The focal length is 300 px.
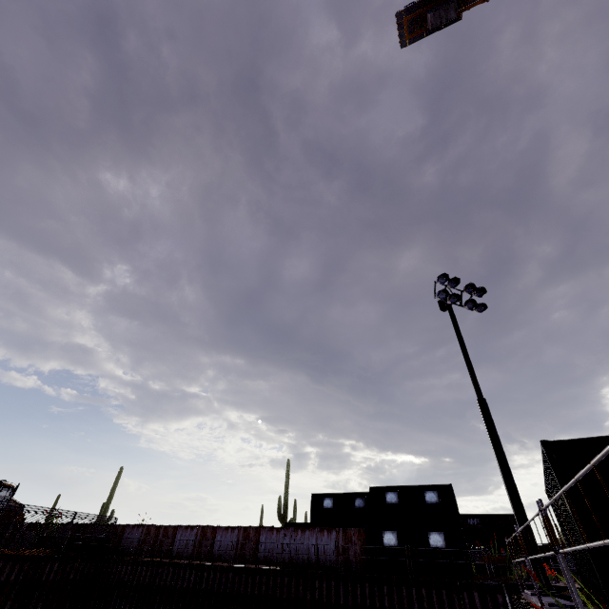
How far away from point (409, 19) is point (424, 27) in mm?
1955

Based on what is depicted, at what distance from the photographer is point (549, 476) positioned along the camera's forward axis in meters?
7.04

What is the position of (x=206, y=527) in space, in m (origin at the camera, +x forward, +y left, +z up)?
(24.81, 8.03, -18.18)

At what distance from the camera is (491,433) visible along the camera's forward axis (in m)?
11.3

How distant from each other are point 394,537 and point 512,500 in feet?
42.8

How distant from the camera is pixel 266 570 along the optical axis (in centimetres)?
1928

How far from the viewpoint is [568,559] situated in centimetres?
3116

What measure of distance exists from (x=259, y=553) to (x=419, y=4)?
54439mm

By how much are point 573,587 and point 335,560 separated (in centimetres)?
2095

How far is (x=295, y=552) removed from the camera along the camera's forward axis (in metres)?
21.3

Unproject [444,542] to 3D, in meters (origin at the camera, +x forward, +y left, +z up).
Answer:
(18.59, -8.57, -14.56)

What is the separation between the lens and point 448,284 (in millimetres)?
14797

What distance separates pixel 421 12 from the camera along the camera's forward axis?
33312 mm

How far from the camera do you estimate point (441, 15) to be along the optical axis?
32.0 m

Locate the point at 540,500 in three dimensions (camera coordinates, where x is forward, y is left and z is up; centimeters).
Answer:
(461, -358, -298)

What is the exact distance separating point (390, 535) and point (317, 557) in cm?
526

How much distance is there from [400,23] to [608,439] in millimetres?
45072

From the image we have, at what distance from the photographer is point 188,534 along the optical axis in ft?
82.1
